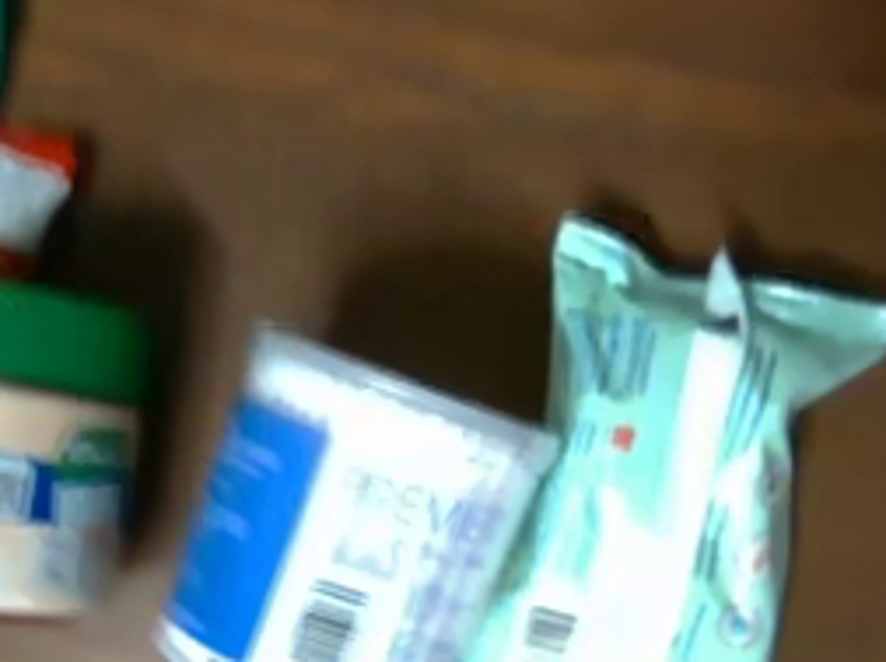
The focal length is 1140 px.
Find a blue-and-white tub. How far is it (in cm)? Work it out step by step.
Pixel: (327, 579)
Edges: (200, 496), (478, 602)
Size in pixels = √((478 − 200)² + (602 − 496)²) = 298 px
Real size ≈ 7.0 cm
Depth = focal length × real size / size in pixels = 1140 × 7.0 / 298 = 26.8 cm
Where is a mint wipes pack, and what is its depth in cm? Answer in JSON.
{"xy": [660, 509], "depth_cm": 27.6}
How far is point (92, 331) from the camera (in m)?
0.288
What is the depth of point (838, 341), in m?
0.277
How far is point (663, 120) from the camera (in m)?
0.303
